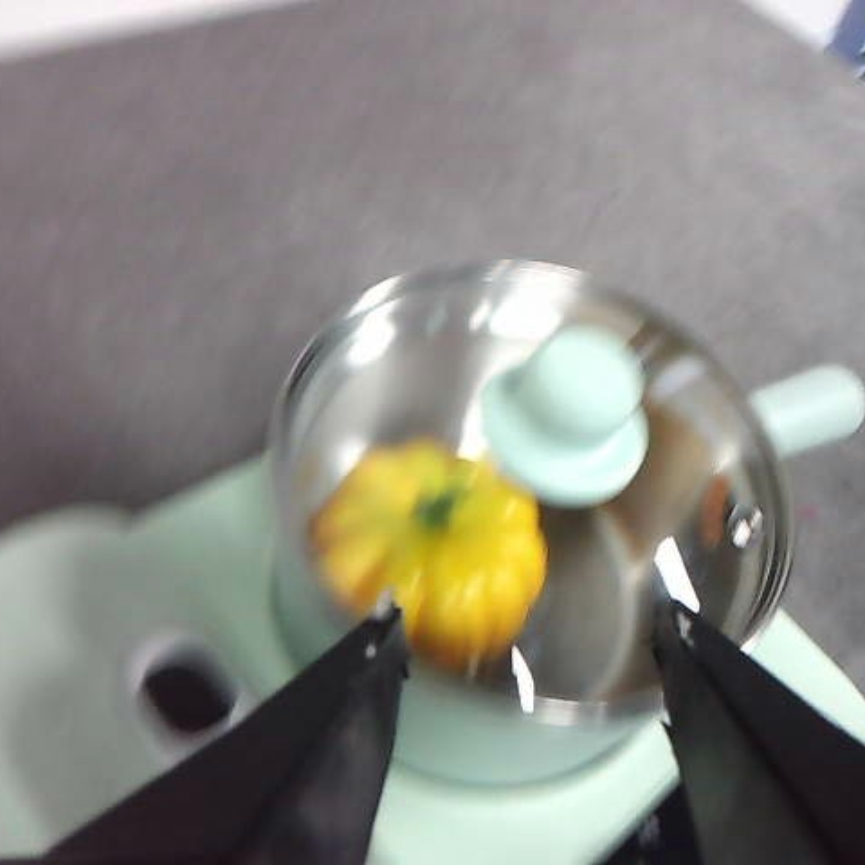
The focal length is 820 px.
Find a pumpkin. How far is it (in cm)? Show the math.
Pixel: (433, 543)
Edges: (341, 483), (527, 610)
Size in the image = √((527 − 341)² + (610 − 483)²) = 225 px
Real size ≈ 7.3 cm
Distance = focal length × real size / size in the image = 820 × 7.3 / 225 = 26.6 cm
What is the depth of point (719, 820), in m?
0.096
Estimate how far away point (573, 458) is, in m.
0.221
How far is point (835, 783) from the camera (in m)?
0.075
